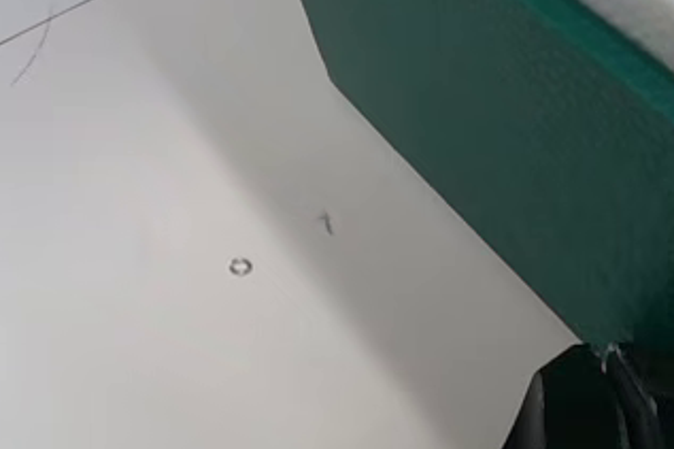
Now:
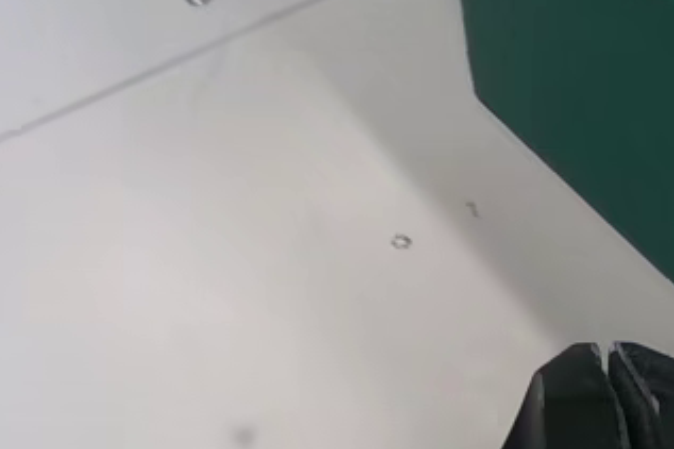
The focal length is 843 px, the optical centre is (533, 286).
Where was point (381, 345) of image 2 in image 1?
[200, 407]
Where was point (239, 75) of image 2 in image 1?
[57, 64]
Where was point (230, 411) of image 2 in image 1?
out of view
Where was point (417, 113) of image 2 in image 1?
[263, 104]
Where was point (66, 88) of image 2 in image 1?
out of view
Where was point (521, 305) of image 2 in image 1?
[373, 347]
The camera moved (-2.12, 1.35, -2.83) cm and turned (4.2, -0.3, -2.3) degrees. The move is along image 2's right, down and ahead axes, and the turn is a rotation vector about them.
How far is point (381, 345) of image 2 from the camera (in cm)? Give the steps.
Same point in image 1: (200, 407)
Lens distortion: small
Corrected for the turn = (200, 407) rotated by (-4.2, 0.3, 2.3) degrees = (195, 457)
Shift in x = 195 - 381 = -186 px
Pixels from centre = 195 - 533 = -338 px
Depth = (focal length × move right - pixels from centre × move ahead) / shift = (843 × (-2.12) - (-338) × (-2.83)) / (-186) = (-1787.16 - 956.54) / (-186) = -2743.7 / (-186) = 14.8 cm
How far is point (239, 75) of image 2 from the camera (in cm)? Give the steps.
Same point in image 1: (57, 64)
Lens distortion: small
Corrected for the turn = (57, 64) rotated by (-4.2, 0.3, 2.3) degrees = (79, 111)
Shift in x = 79 - 239 = -160 px
Pixels from centre = 79 - 533 = -454 px
Depth = (focal length × move right - pixels from centre × move ahead) / shift = (843 × (-2.12) - (-454) × (-2.83)) / (-160) = (-1787.16 - 1284.82) / (-160) = -3071.98 / (-160) = 19.2 cm
